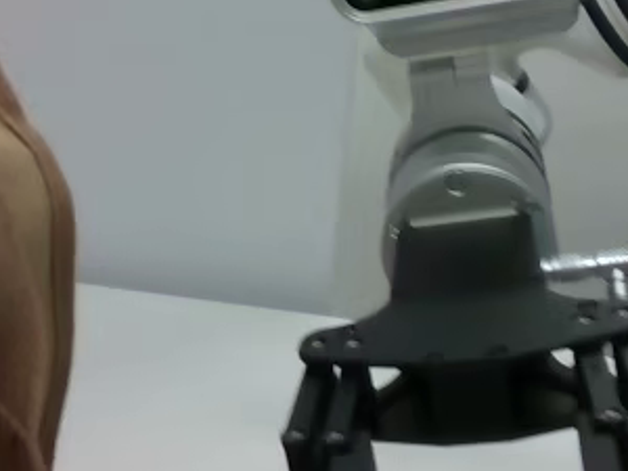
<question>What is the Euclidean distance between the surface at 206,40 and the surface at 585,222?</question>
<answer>~172cm</answer>
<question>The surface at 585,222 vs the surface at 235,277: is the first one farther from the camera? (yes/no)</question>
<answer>Yes.</answer>
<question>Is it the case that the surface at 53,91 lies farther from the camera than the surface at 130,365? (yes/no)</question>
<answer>Yes.</answer>
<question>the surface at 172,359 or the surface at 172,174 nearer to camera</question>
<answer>the surface at 172,359</answer>
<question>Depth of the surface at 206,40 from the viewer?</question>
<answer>95cm or so.</answer>
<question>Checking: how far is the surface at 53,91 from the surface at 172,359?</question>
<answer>They're about 25cm apart.</answer>
